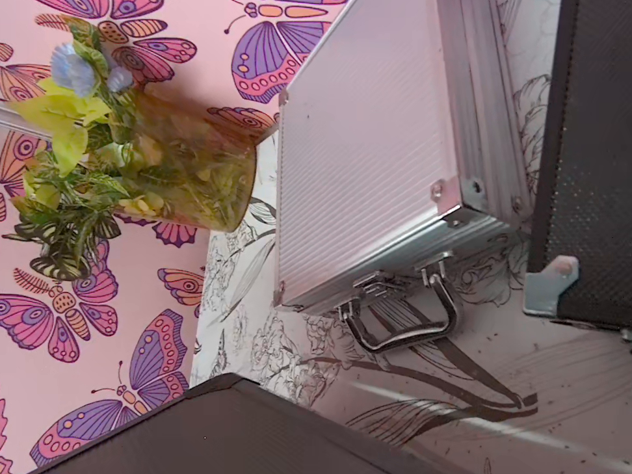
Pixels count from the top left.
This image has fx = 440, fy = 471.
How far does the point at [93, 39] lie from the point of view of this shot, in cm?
54.6

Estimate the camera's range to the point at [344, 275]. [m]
0.290

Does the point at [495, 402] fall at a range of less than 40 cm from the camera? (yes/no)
Yes

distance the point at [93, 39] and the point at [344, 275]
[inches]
17.2

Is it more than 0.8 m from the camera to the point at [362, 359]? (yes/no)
No

